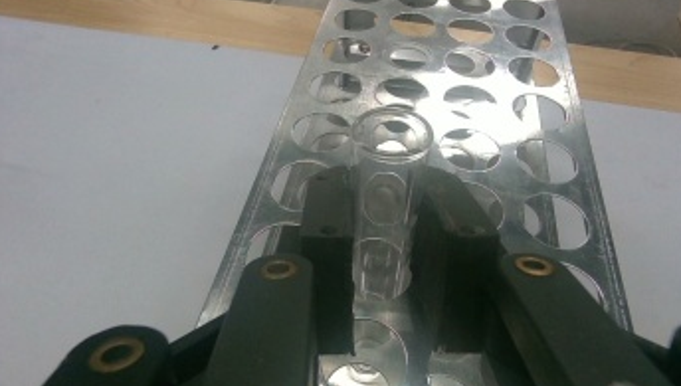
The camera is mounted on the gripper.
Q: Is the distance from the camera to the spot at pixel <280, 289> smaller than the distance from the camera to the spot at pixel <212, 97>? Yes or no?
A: yes
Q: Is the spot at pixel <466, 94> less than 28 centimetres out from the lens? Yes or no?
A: yes
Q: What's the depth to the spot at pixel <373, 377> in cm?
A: Roughly 8.9 centimetres from the viewpoint.
